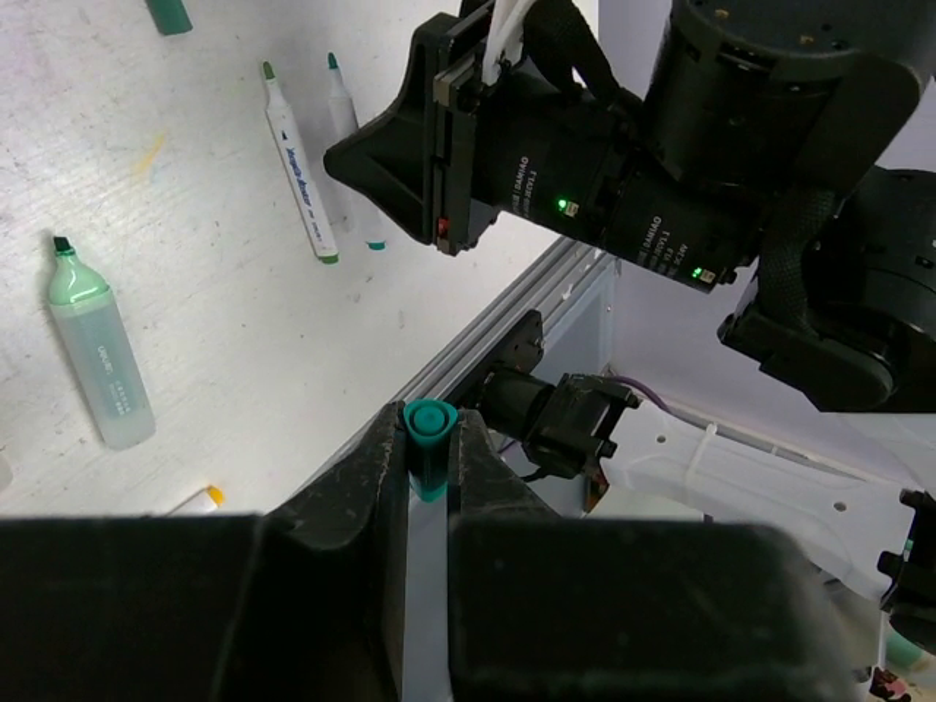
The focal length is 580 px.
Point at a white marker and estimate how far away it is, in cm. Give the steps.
Location: (281, 117)
Endpoints: (263, 65), (329, 262)
Size in pixels = √((329 - 263)² + (262 - 65)²) = 208 px
True size ≈ 10.8 cm
Distance from the camera = focal length × true size / size in pixels = 580 × 10.8 / 208 = 30.1 cm
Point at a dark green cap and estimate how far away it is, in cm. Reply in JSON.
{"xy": [167, 25], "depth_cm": 23.3}
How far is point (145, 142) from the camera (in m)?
0.246
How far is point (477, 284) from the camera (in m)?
0.496
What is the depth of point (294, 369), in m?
0.360
